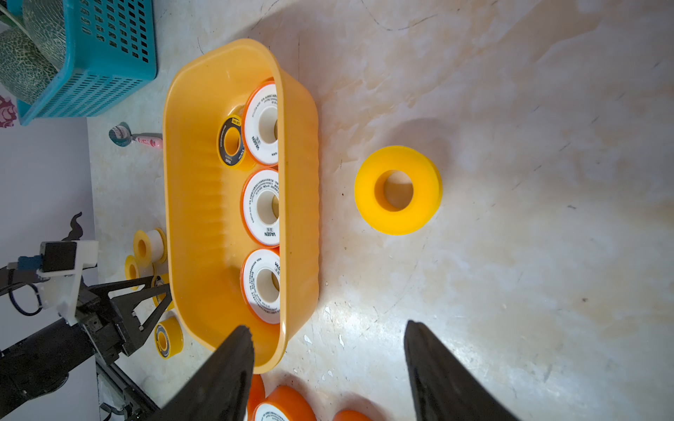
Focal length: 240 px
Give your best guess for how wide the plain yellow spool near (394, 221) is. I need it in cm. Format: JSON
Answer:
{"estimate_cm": 5.8}
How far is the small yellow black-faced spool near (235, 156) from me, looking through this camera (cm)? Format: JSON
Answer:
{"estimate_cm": 26.0}
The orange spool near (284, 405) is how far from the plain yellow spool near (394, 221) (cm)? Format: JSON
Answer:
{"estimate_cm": 21.4}
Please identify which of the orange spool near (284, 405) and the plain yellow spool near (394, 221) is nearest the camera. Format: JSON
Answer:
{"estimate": "plain yellow spool"}
